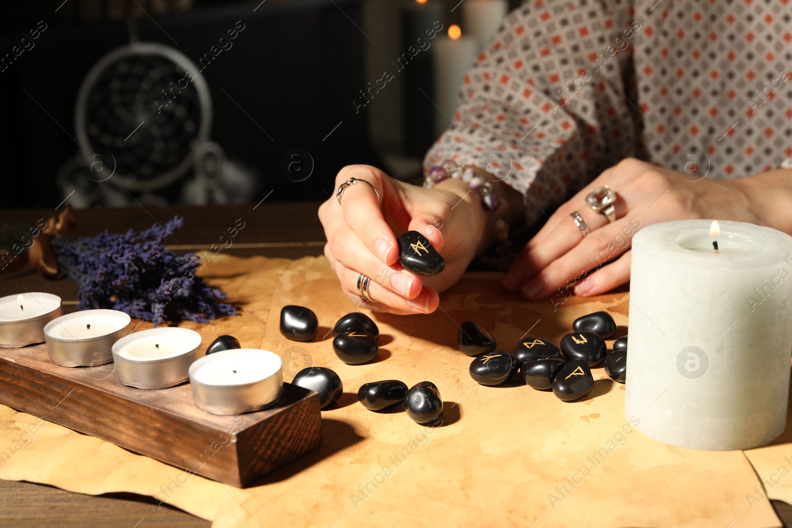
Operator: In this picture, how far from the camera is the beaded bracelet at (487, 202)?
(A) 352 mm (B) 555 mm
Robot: B
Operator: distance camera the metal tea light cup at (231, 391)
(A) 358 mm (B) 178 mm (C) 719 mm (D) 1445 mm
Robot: A
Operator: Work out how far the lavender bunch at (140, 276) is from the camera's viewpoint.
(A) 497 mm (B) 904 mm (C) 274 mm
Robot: A
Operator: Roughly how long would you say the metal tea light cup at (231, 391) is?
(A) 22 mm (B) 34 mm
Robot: B
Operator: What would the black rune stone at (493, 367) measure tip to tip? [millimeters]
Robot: 21 mm
